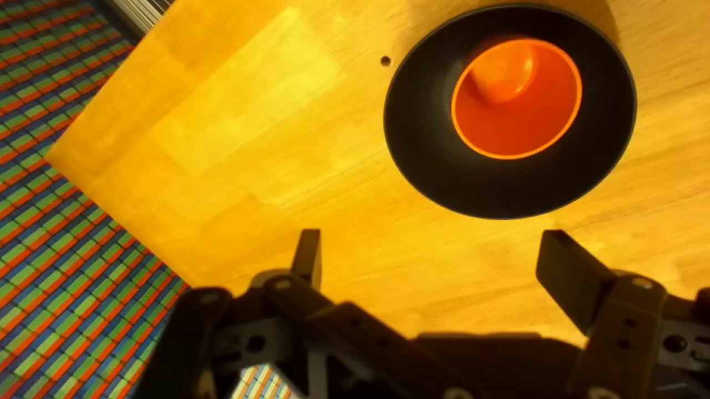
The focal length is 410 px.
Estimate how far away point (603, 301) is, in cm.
10.1
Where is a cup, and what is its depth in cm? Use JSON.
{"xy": [516, 105], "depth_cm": 33.5}
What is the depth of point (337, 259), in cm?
55.6
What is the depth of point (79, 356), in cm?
68.1
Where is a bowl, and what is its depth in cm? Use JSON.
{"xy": [499, 191], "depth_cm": 36.8}
